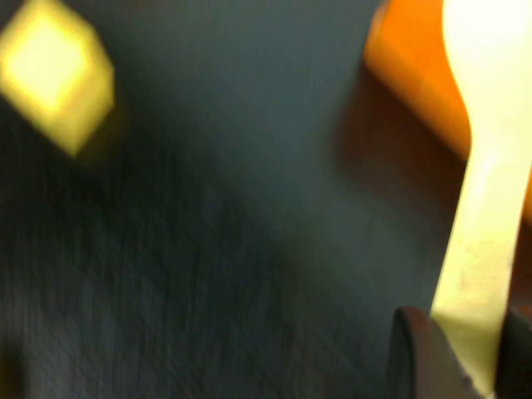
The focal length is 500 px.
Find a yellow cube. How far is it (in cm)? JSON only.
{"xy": [54, 70], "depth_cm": 24.4}
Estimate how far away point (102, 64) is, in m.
0.287
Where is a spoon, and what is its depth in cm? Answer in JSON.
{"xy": [482, 216], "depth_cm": 10.3}
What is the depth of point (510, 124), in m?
0.102
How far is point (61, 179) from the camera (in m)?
0.274
